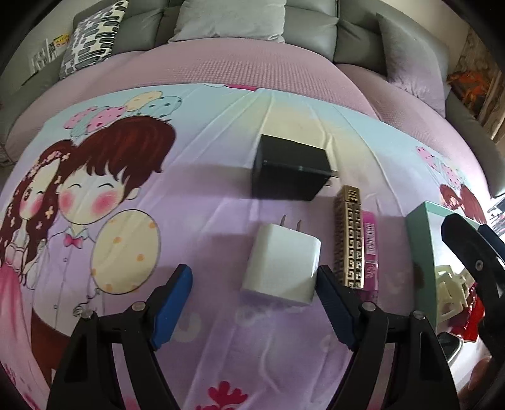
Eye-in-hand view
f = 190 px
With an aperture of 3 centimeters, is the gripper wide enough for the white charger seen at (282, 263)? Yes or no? No
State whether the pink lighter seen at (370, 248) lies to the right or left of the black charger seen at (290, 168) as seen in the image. Right
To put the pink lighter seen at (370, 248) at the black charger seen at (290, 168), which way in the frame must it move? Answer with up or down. Up
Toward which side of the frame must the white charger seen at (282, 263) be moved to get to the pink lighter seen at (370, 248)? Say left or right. Right
